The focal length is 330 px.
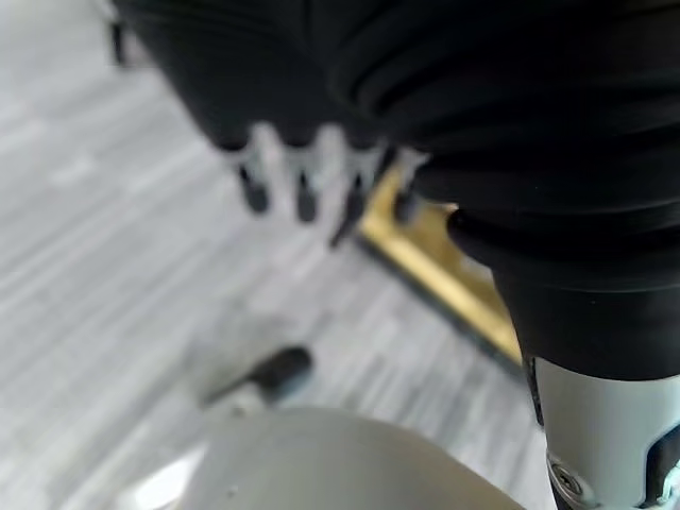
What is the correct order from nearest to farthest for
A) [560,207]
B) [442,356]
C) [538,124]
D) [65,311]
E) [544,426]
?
[538,124], [560,207], [544,426], [65,311], [442,356]

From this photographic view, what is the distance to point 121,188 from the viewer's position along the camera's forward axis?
0.549 m

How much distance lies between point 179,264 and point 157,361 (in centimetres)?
15.2

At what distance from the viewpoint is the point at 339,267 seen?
0.620 metres

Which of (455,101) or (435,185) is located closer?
(455,101)

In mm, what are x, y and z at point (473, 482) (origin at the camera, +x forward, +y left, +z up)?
(146, -55, -91)

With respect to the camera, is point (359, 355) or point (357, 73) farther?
point (359, 355)

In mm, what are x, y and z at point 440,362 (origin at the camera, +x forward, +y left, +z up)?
(630, -176, -168)

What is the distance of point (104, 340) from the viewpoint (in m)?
0.464

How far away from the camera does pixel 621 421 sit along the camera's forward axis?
0.129 meters

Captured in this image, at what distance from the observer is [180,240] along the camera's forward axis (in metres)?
0.547

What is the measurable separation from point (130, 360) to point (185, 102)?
1.581 ft

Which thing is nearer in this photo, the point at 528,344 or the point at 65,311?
the point at 528,344

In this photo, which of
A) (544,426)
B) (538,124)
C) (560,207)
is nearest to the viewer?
(538,124)

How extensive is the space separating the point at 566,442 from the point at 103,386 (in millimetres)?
523

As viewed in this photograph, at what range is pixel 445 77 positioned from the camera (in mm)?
62

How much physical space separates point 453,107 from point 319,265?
54.8 centimetres

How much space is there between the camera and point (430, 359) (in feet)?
2.046

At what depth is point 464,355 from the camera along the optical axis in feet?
2.154

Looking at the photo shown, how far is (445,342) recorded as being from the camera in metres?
0.647

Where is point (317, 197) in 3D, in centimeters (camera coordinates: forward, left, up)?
(16.1, 1.5, 3.7)

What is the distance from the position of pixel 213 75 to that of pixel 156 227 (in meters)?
0.537

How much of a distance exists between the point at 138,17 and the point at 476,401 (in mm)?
702
